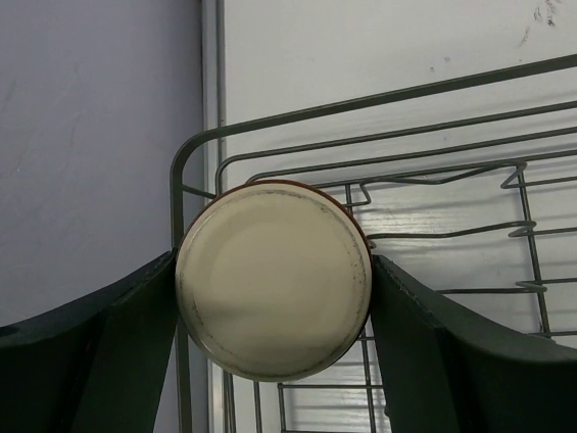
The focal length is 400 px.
Guess how far the spot at pixel (x=564, y=365) is from the lens. Measure in m. Answer: 0.044 metres.
Tell me which of the spot at pixel (x=108, y=190) and the spot at pixel (x=301, y=248) sits nearer to the lens. Answer: The spot at pixel (x=301, y=248).
How far does the camera sit from the spot at pixel (x=159, y=351)? Measure in m. Answer: 0.123 metres.
Which is closer to the camera if you compare the spot at pixel (x=535, y=70) and the spot at pixel (x=269, y=275)? Answer: The spot at pixel (x=269, y=275).
Say the depth of the spot at pixel (x=442, y=361). Measure in m. Answer: 0.079 metres.
